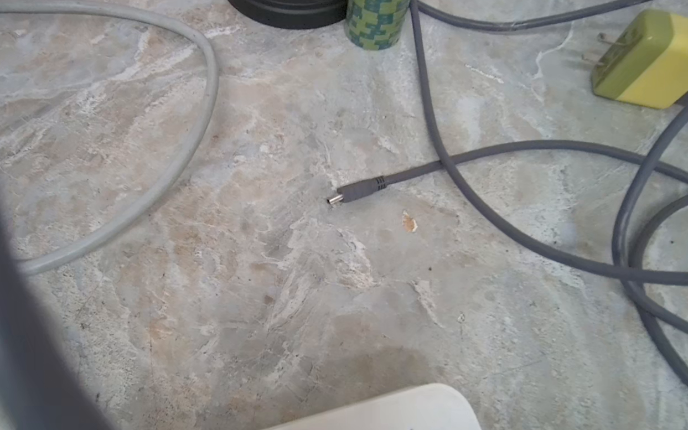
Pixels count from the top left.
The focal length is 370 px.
the point at (60, 238) depth from viewpoint - 7 in.
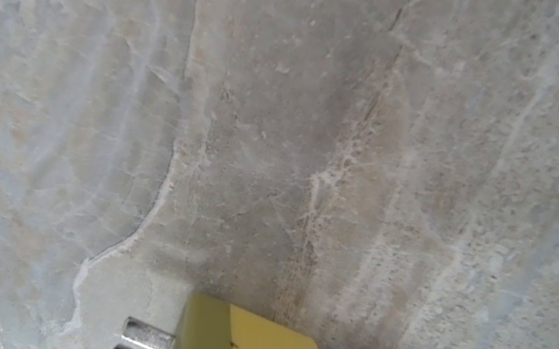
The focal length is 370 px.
the point at (457, 339) depth from viewpoint - 6 in.
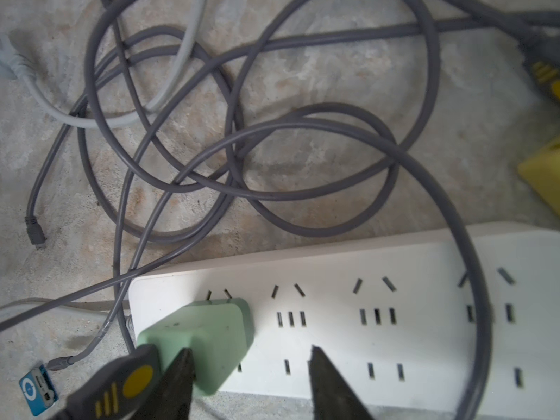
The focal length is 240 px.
the point at (412, 288) depth from viewpoint - 5 in.
